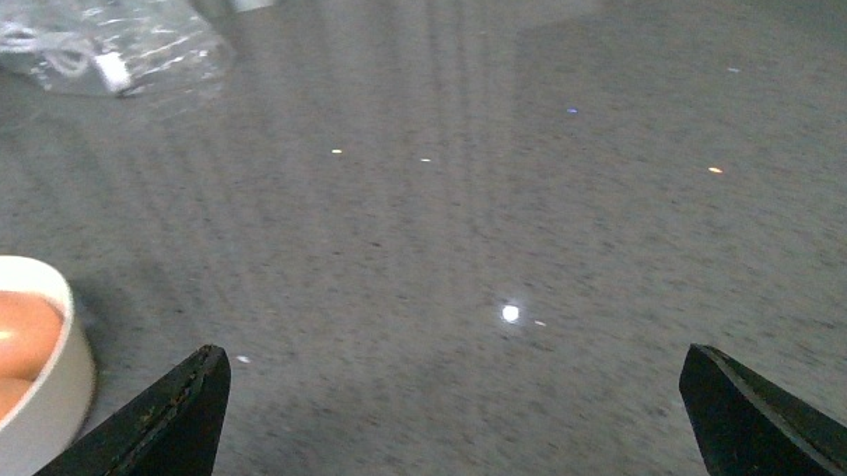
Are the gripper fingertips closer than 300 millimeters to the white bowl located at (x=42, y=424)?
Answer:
Yes.
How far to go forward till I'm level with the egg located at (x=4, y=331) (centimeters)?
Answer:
10.5
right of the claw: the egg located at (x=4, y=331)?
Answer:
No.
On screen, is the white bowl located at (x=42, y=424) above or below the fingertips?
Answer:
Below.
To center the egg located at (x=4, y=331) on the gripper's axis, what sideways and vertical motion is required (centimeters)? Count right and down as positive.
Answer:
-17.4, 8.1
